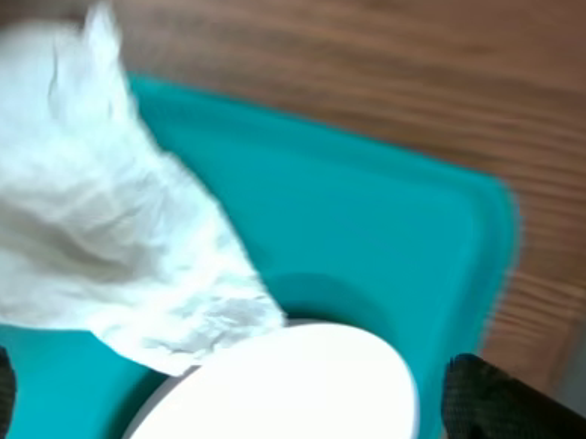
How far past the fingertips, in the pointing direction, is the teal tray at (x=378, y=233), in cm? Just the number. 15.9
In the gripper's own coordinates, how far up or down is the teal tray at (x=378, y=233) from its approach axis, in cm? down 6.1
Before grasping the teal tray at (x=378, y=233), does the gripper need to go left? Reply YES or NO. NO
